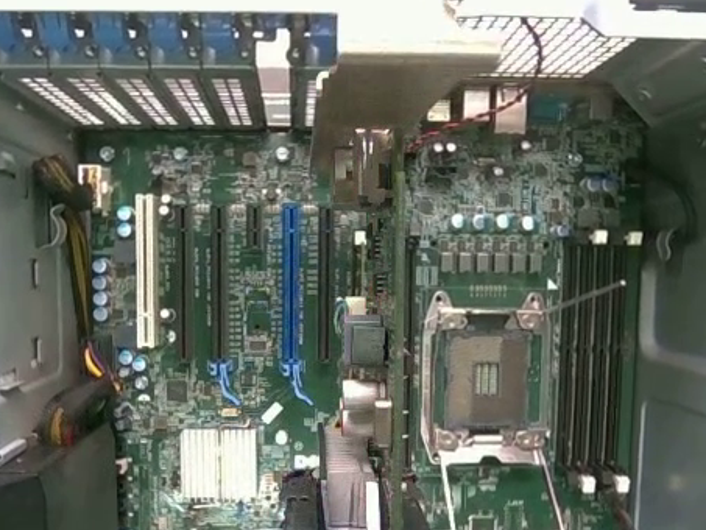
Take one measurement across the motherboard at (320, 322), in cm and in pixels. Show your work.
Real size ≈ 31.7 cm
Edges: (94, 320), (634, 327)
Size in the image = √((634 − 94)² + (327 − 320)²) = 540 px
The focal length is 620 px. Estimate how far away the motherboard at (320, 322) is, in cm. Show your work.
Distance = focal length × real size ÷ size in the image = 620 × 31.7 ÷ 540 = 36.4 cm
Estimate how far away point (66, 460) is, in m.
0.27
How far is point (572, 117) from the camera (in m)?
0.35
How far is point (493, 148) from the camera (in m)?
0.35
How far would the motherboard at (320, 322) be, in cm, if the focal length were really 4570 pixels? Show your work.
Distance = focal length × real size ÷ size in the image = 4570 × 31.7 ÷ 540 = 268.3 cm
